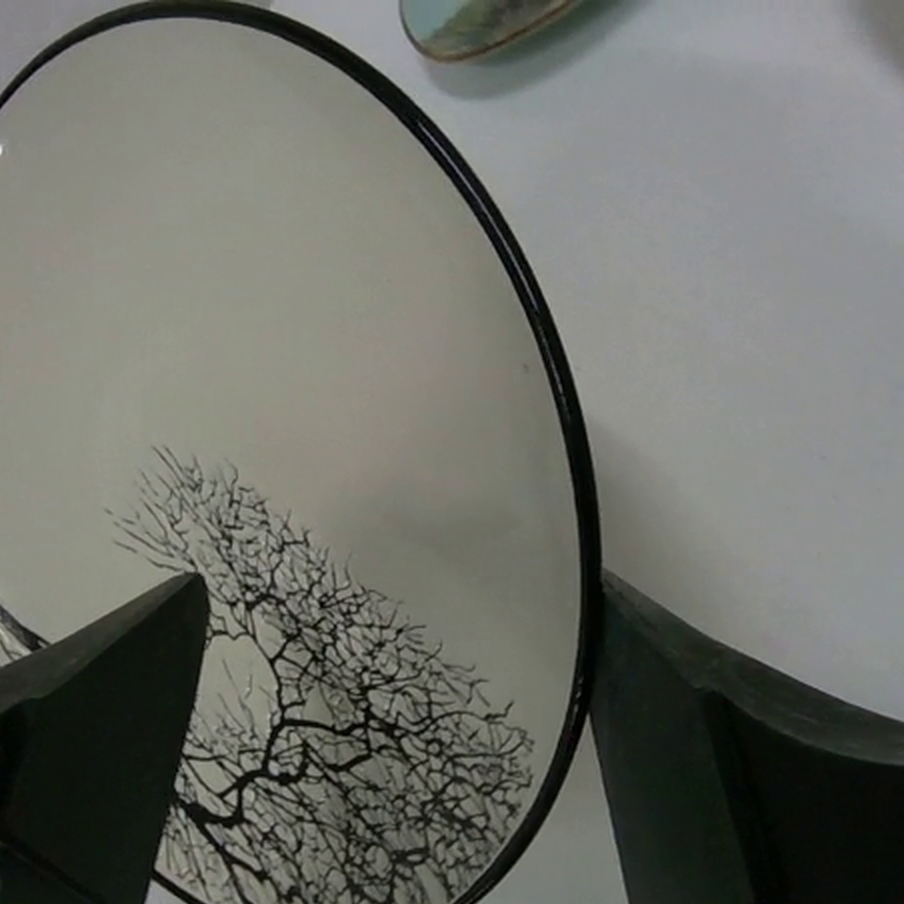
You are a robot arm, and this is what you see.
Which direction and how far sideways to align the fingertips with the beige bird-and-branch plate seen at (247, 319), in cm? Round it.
Left 3cm.

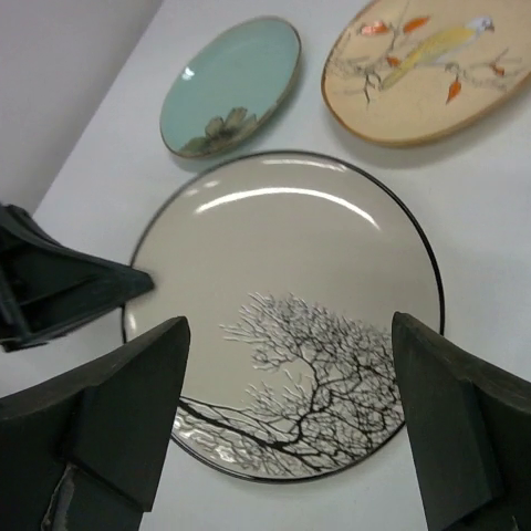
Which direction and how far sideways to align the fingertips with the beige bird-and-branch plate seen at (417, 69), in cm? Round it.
Right 10cm.

